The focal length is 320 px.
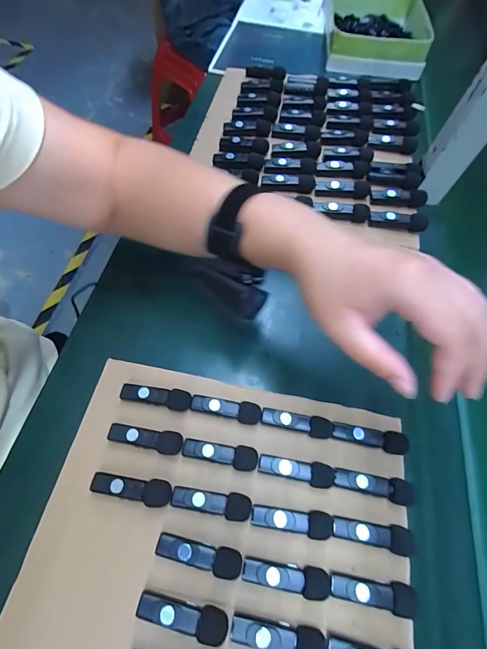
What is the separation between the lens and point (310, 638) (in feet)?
0.773

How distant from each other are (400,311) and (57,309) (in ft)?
4.092

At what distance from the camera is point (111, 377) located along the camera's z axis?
0.320 m

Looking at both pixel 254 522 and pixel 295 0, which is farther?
pixel 295 0

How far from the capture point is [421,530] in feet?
0.875

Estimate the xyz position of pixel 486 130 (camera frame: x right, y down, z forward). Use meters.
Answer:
(0.267, -0.213, 0.344)

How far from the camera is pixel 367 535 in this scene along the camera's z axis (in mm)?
259

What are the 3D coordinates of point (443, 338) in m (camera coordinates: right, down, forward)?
(0.107, 0.008, 0.173)

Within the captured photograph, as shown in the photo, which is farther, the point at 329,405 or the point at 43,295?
the point at 43,295

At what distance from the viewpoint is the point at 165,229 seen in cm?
29.0

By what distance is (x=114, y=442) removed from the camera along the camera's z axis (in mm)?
292

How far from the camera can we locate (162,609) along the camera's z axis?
236 millimetres

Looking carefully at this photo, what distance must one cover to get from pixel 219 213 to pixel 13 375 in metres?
0.271

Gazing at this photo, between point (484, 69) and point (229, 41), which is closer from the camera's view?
point (484, 69)

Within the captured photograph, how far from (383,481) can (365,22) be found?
75.2 centimetres

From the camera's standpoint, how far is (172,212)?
27.2cm

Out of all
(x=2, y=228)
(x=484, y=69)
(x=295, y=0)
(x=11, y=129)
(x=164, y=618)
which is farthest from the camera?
(x=2, y=228)

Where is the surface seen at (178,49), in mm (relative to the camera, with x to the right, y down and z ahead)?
(-223, -945, 1075)

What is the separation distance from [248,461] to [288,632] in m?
0.113

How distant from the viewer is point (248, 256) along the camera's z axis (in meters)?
0.250

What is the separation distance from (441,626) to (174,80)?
1526 mm

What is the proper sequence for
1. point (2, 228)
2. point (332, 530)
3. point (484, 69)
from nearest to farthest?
1. point (332, 530)
2. point (484, 69)
3. point (2, 228)

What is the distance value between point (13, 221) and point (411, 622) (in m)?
1.435
